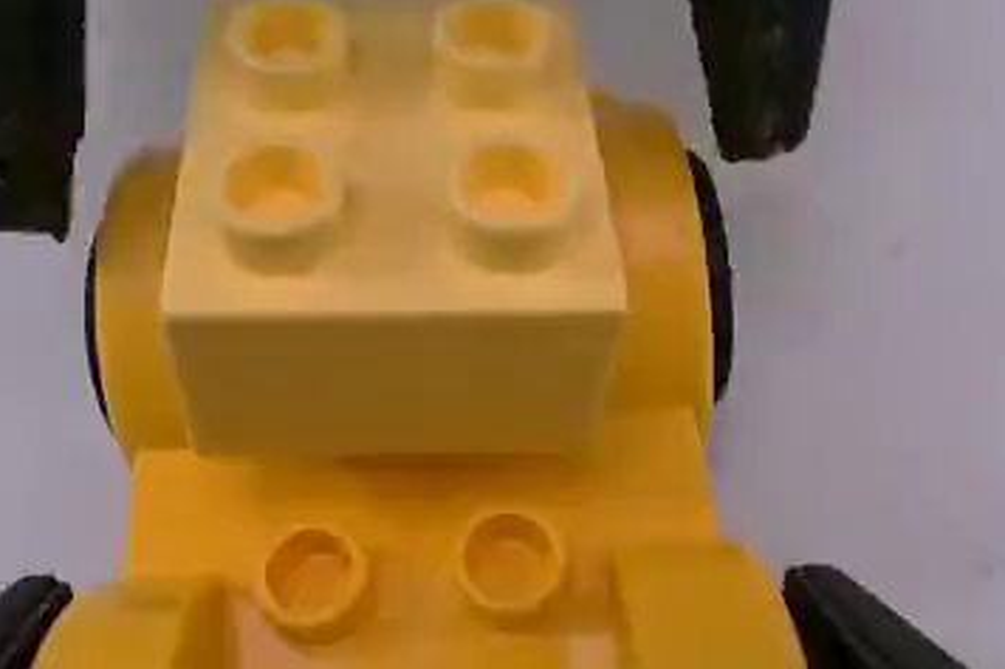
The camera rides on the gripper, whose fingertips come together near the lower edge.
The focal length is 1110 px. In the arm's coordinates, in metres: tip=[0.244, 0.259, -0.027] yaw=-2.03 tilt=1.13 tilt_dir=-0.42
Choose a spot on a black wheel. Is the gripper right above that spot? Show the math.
Black wheel: pixel (721, 289)
Going straight down, the gripper lands at: (435, 638)
Error right in the picture ≈ 0.029 m
Error up in the picture ≈ 0.030 m
Picture right, in the arm's axes = (cos(yaw), sin(yaw)) = (cos(-2.03), sin(-2.03)) = (-0.443, -0.896)
Picture up, in the arm's axes = (-sin(yaw), cos(yaw)) = (0.896, -0.443)
Move = error right · picture right + error up · picture up = 0.029 · (-0.443, -0.896) + 0.030 · (0.896, -0.443) = (0.014, -0.039) m
New position = tip + move = (0.244, 0.259) + (0.014, -0.039) = (0.258, 0.220) m
Length of the move = √(0.014² + (-0.039)²) = 0.041 m
Lined up (within 0.02 m)? 0.041 ≥ 0.02, so no
